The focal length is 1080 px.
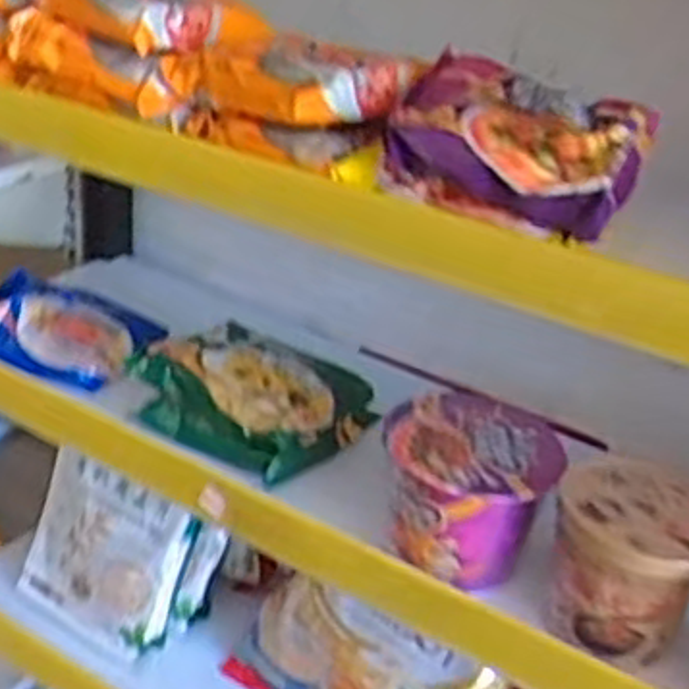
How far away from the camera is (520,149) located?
64.6 centimetres

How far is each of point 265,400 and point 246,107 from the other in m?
0.263

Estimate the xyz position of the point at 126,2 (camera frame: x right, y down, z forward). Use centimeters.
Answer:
(-15.2, -23.8, 75.0)

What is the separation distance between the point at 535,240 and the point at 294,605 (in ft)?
2.009

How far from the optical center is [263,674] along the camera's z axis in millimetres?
1128

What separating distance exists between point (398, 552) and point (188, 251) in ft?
1.706

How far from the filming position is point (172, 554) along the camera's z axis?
3.627 feet

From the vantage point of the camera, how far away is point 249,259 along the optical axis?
3.905 ft

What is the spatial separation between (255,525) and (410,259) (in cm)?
28.4

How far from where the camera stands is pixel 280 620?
1.130 meters

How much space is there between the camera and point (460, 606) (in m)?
0.773

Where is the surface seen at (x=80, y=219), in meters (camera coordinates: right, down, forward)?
(-0.299, -0.142, 1.206)

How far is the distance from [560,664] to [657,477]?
152mm

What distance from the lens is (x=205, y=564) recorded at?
1.191 metres

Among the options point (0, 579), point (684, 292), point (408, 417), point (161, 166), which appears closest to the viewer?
point (684, 292)

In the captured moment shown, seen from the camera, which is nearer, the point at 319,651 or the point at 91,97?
the point at 91,97

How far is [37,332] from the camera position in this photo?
0.983m

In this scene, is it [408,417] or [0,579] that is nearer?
[408,417]

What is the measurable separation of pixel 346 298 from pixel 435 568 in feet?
1.376

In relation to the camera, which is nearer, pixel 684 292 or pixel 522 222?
pixel 684 292

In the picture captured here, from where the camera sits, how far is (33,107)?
0.775 meters

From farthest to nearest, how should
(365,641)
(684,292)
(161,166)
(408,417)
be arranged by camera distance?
(365,641) → (408,417) → (161,166) → (684,292)

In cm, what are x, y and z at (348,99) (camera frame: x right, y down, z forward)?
(0.2, -15.4, 68.4)
